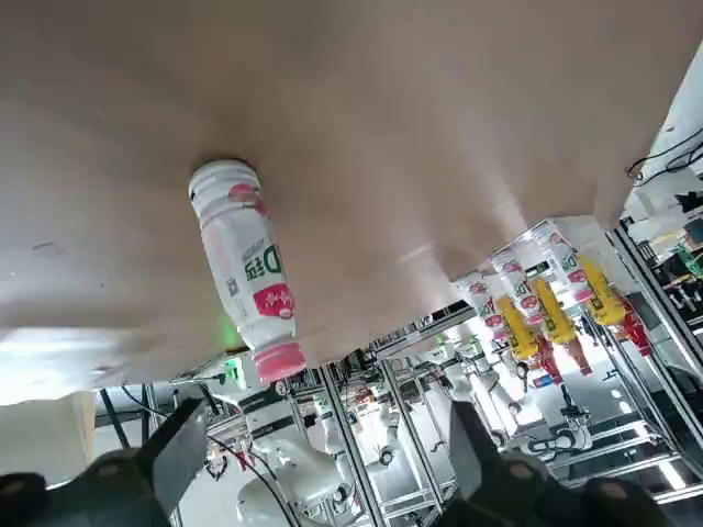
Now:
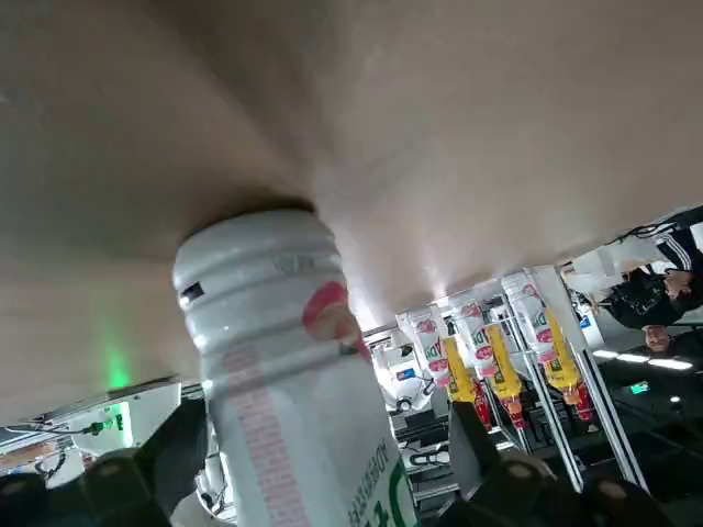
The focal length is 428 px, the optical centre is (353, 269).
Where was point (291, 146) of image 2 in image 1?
[203, 129]
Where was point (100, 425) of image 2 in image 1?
[224, 375]
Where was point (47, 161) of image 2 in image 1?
[133, 145]
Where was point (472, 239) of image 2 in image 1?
[393, 177]
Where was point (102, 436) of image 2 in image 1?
[226, 384]
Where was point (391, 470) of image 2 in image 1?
[266, 248]
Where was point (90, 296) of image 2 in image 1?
[168, 217]
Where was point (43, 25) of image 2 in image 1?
[123, 111]
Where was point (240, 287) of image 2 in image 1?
[205, 187]
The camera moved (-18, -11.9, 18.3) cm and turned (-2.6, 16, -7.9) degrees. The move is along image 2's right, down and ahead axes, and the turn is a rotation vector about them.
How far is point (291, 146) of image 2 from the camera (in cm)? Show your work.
Same point in image 1: (203, 129)
Lens distortion: small
Corrected for the turn = (203, 129) rotated by (2.6, -16, 7.9) degrees = (73, 52)
Disparity in x = 73 - 291 = -218 px
Pixels from centre = 73 - 353 = -280 px
Depth = (focal length * move right - pixels from centre * move ahead) / disparity = (428 * (-18) - (-280) * 18.3) / (-218) = (-7704 - (-5124)) / (-218) = -2580 / (-218) = 11.8 cm
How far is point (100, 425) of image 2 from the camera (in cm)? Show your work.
Same point in image 1: (224, 375)
Lens distortion: small
Corrected for the turn = (224, 375) rotated by (2.6, -16, 7.9) degrees = (65, 338)
Disparity in y = 338 - 425 = -87 px
Pixels from centre = 338 - 269 = 69 px
Depth = (focal length * move down - pixels from centre * move ahead) / disparity = (428 * (-11.9) - 69 * 18.3) / (-87) = (-5093.2 - 1262.7) / (-87) = -6355.9 / (-87) = 73.1 cm
